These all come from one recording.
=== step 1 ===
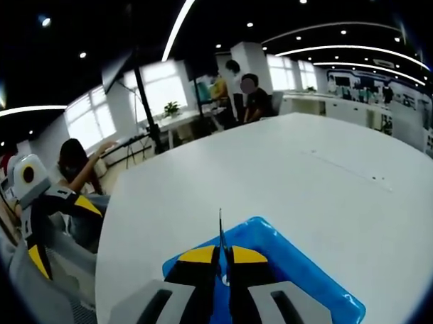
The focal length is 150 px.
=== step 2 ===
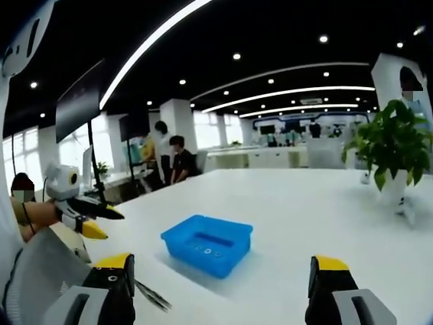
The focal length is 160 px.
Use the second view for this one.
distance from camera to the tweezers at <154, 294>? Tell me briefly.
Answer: Its depth is about 19.2 cm.
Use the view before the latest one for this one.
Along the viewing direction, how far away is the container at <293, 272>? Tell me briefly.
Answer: Its depth is about 10.6 cm.
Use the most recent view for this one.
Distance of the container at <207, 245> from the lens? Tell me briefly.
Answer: Roughly 33.9 cm from the viewpoint.
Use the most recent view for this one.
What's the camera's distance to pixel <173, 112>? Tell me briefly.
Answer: The depth is 410.0 cm.
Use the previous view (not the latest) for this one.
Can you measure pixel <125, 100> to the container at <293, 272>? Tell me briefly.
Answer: 457.1 cm or so.
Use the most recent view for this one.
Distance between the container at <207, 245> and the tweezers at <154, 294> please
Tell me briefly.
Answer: Roughly 17.4 cm in a straight line.
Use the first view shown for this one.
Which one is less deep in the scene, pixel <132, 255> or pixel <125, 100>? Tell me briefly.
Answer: That would be pixel <132, 255>.
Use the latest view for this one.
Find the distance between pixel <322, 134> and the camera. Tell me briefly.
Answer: The camera is 427.4 cm from pixel <322, 134>.
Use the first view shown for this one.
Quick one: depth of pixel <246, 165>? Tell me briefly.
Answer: 38.5 cm.
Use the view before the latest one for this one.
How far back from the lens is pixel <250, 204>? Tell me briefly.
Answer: Pixel <250, 204> sits about 25.2 cm away.
